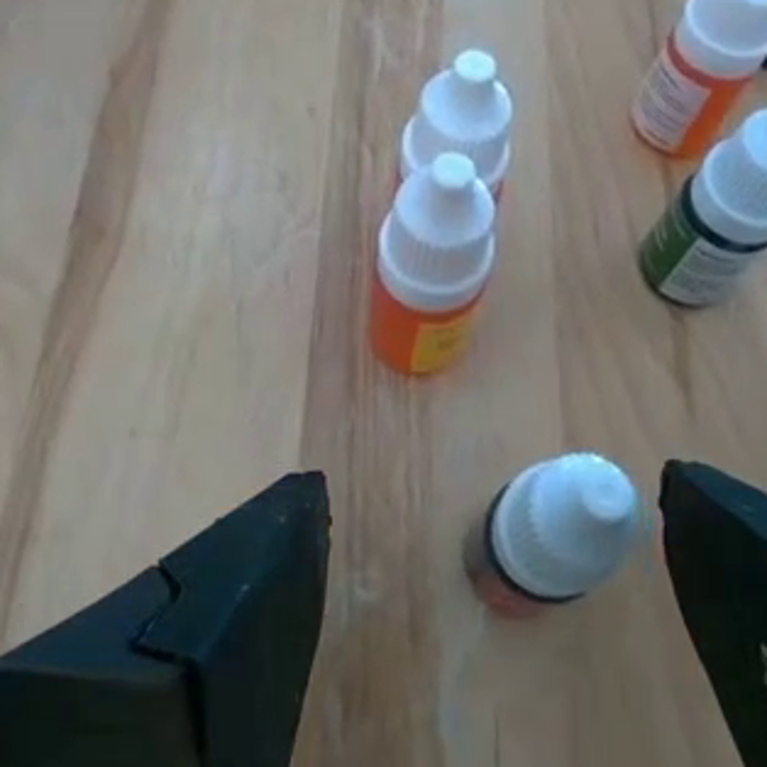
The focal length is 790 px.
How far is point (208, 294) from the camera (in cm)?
15.1
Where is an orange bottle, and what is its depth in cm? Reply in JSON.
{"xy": [431, 267], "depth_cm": 11.6}
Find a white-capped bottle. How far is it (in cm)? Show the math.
Pixel: (550, 528)
Opposite edges: (505, 488), (600, 583)
Span in pixels = sqrt((600 - 505)^2 + (583 - 488)^2) = 134 px
Physical span ≈ 1.7 cm
Distance from the camera = focal length * physical span / span in pixels = 790 * 1.7 / 134 = 10.0 cm
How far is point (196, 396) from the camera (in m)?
0.143
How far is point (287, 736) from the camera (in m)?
0.087
